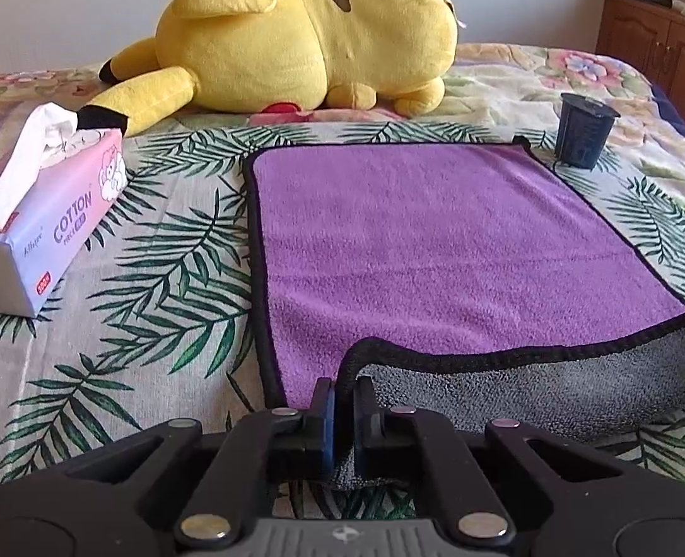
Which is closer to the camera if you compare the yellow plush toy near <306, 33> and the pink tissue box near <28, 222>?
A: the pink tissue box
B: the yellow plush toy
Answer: A
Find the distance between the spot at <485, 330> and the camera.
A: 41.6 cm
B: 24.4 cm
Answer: B
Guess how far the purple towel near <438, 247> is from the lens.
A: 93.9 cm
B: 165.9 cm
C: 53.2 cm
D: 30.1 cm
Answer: D
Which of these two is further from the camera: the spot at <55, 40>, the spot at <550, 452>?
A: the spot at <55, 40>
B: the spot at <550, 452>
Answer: A
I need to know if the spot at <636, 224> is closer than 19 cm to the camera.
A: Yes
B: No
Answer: B
